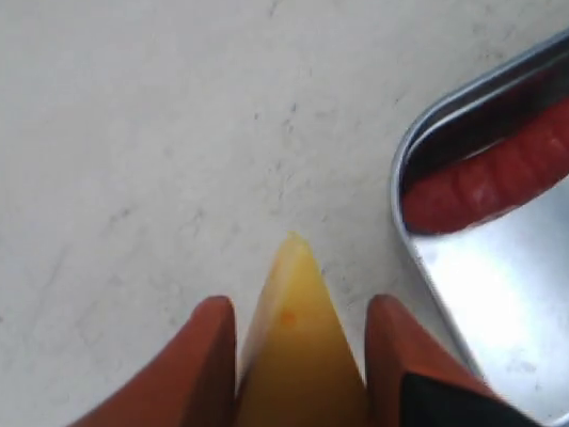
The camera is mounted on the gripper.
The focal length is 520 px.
### Where along the depth axis is the cheese at pixel (x=301, y=383), counting from the camera? Measure in mm.
110 millimetres

### How far away from the viewer does the sausage at pixel (x=499, y=170) sit? Measure in mm.
211 millimetres

### What's the distance from my viewpoint to the spot at pixel (x=477, y=107)? Measure in mm.
192 millimetres

### Range to the spot at pixel (x=162, y=287)? Measure in mm.
230 millimetres

### So which is further, the spot at pixel (x=232, y=370) or the spot at pixel (x=164, y=170)?
the spot at pixel (x=164, y=170)

